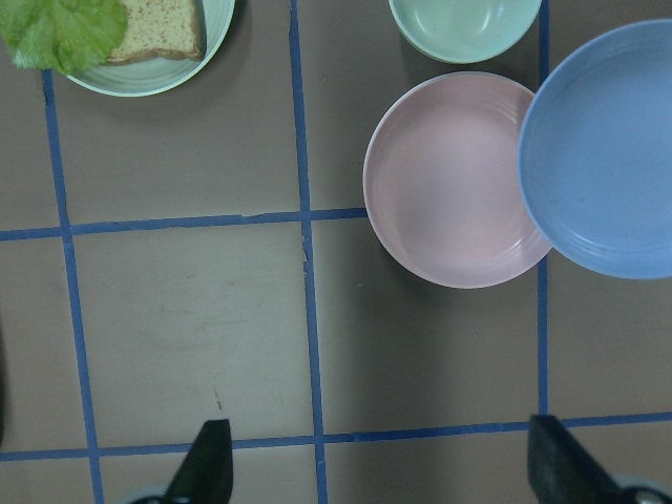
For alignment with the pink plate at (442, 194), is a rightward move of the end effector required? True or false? True.
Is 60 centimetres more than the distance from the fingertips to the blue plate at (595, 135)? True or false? True.
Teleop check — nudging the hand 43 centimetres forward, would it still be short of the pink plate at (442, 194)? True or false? False.
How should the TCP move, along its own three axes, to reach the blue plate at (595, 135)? Right by 18.4 centimetres; up by 12.3 centimetres; forward by 23.2 centimetres.
